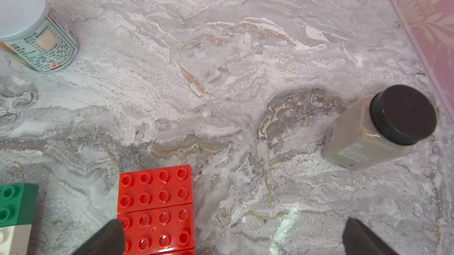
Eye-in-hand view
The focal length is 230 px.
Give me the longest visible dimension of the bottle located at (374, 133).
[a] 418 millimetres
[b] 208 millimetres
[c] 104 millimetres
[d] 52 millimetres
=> [c]
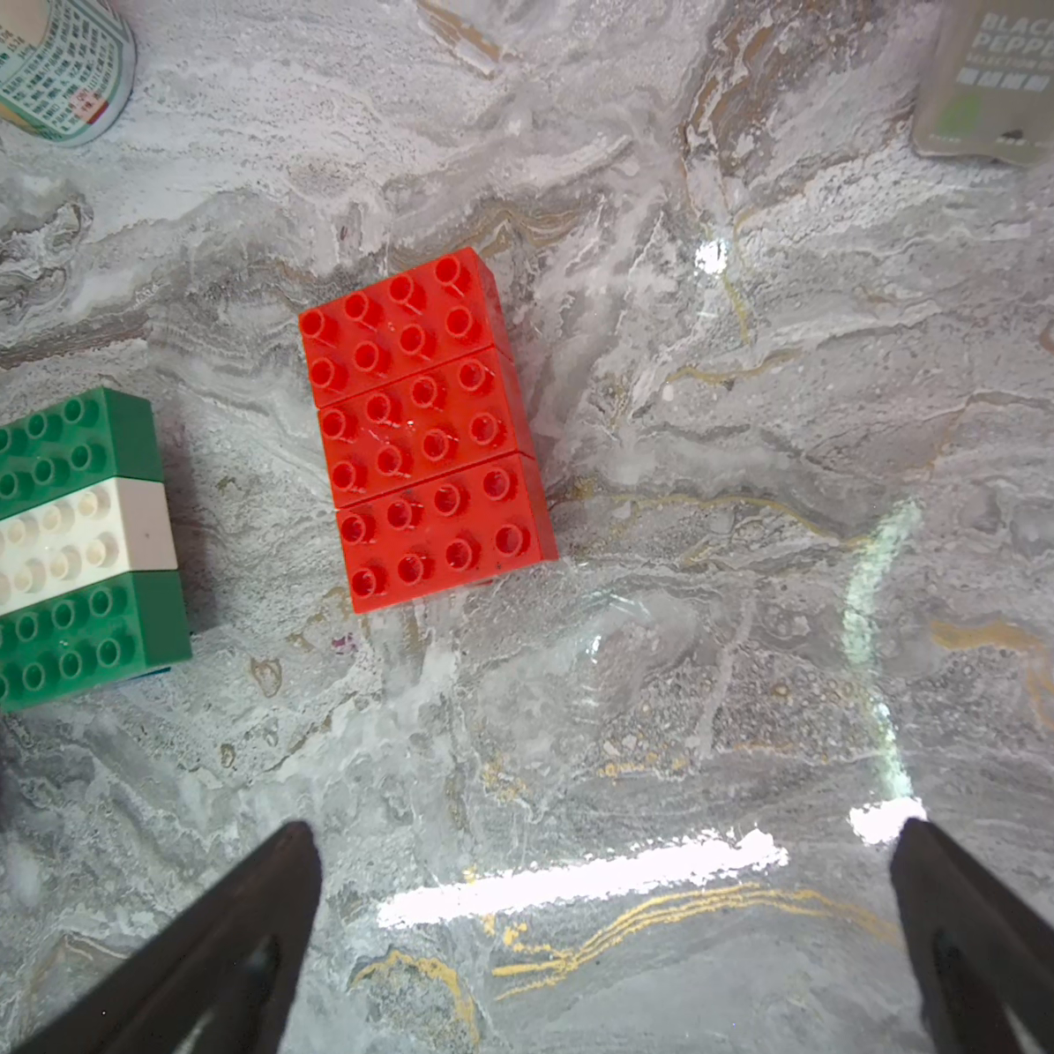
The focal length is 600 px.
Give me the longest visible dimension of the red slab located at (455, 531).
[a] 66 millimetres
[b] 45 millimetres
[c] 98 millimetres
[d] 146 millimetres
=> [a]
